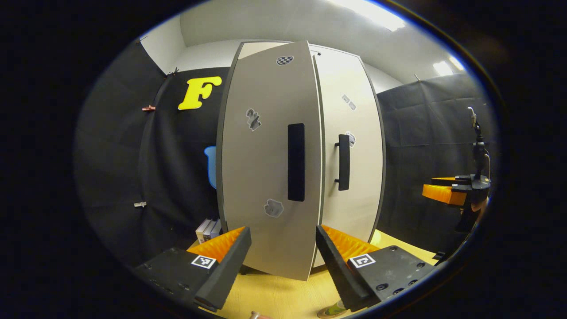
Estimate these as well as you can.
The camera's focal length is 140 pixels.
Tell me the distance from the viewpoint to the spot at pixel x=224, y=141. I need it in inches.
Close to 14.1 in.
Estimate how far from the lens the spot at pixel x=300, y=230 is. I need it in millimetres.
It's 264 mm away.
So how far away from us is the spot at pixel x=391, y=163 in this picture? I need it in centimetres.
Roughly 95.5 cm.
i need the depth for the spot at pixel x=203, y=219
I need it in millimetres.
That's 756 mm.
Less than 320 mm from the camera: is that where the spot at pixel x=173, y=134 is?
Nope.
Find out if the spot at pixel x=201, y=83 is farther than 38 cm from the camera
Yep.
